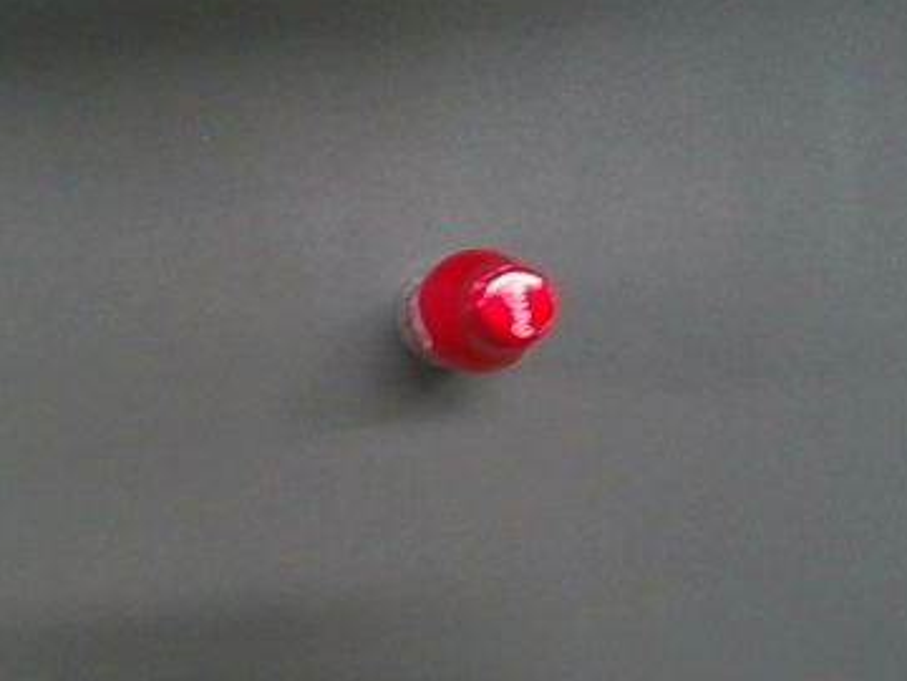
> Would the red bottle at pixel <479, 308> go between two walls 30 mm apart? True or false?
false
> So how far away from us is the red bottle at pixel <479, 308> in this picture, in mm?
360 mm
